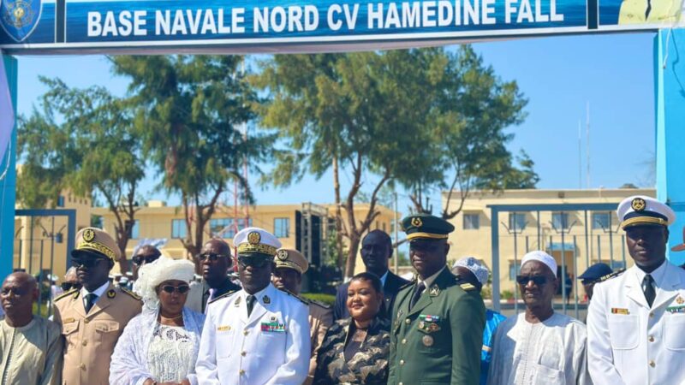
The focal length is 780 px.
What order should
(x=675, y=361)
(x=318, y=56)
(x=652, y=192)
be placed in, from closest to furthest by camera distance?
(x=675, y=361), (x=318, y=56), (x=652, y=192)

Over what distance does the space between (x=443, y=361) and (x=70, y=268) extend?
3.97m

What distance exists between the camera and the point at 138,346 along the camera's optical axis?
4.85 meters

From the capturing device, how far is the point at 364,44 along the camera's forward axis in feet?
24.2

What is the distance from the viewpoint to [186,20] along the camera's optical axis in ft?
24.5

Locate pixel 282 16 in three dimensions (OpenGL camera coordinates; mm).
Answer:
(-572, 1666, -7375)

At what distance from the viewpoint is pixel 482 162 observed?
2377 cm

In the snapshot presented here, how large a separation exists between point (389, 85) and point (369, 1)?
1365 cm

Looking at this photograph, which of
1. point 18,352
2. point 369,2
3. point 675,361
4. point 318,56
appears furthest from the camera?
point 318,56

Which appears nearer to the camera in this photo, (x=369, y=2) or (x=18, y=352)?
(x=18, y=352)

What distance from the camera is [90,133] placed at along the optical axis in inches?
899

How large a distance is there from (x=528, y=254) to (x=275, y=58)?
17496 millimetres

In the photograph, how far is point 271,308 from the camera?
477 cm

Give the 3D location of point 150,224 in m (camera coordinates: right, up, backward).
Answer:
(-10.58, -1.77, -42.88)

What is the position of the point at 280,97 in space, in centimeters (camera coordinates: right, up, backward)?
(-169, 260, -2119)

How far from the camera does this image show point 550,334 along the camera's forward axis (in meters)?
4.37

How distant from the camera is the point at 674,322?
416cm

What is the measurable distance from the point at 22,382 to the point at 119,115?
61.0 ft

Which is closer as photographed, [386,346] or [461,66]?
[386,346]

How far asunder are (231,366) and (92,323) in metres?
1.10

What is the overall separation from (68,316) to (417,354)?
241cm

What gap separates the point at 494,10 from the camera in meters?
7.05

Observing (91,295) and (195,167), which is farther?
(195,167)
